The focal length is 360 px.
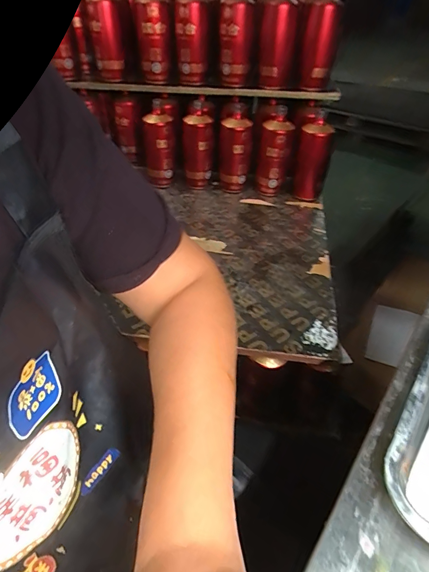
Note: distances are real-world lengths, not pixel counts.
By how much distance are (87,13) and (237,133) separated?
0.48m

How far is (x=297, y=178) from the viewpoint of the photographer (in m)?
1.00

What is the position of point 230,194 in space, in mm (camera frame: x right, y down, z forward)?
(42, -242, 933)

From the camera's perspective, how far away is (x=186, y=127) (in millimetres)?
919

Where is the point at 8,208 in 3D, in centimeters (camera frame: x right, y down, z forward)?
(-10.8, -4.1, 18.4)

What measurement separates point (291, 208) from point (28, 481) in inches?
31.43

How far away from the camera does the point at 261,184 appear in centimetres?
93.1

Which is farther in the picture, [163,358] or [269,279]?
[269,279]

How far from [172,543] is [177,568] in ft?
0.04

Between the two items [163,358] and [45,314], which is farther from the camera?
[163,358]

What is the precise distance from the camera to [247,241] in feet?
2.60

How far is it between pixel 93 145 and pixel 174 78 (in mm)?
827

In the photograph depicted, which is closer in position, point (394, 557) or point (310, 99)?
point (394, 557)

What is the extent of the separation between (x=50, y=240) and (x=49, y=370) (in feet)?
0.25

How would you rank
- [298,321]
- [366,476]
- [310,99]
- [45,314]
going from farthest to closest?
[310,99]
[298,321]
[366,476]
[45,314]

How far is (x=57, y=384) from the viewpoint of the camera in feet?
0.69

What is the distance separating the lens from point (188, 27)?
865 mm

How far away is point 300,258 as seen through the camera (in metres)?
0.73

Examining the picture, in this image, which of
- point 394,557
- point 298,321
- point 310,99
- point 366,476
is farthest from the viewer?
point 310,99

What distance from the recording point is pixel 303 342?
22.30 inches

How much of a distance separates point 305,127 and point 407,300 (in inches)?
28.56

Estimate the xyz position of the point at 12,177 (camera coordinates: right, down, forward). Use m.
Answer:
(-0.105, -0.057, 0.183)

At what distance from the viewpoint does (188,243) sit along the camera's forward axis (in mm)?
318
